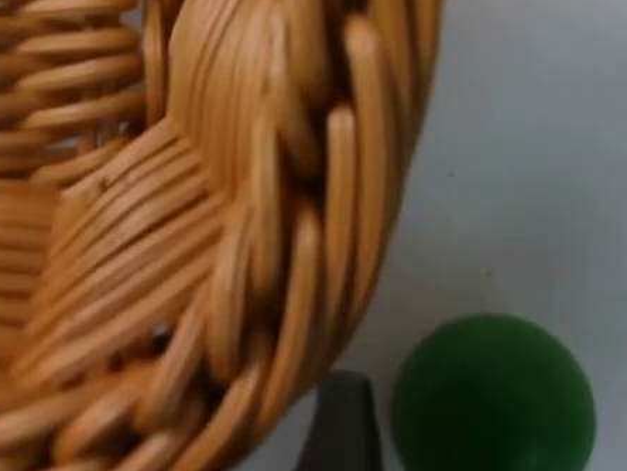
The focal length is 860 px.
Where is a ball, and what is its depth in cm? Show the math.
Pixel: (492, 412)
Edges: (390, 415), (595, 415)
Span in pixels = 595 - 390 = 205 px
Real span ≈ 4.3 cm
Distance = focal length * real span / span in pixels = 860 * 4.3 / 205 = 18.0 cm
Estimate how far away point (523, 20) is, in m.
0.22
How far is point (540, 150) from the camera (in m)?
0.21
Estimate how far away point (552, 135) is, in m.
0.21
